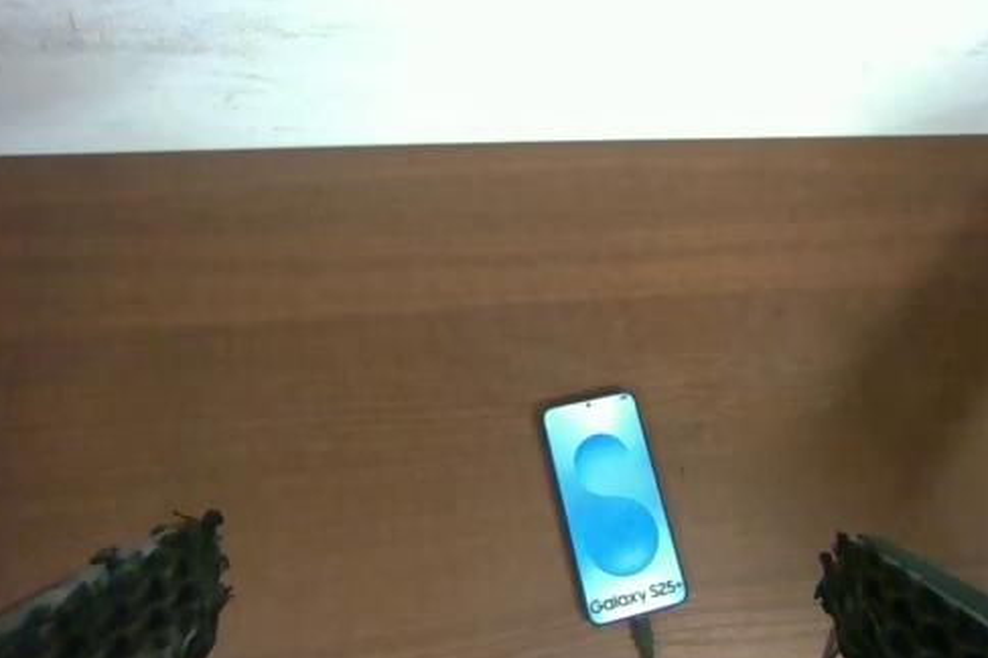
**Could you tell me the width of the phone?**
Something like 7.5 cm.

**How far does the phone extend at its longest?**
15.9 cm end to end.

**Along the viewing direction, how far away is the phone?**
The camera is 48.5 cm from the phone.

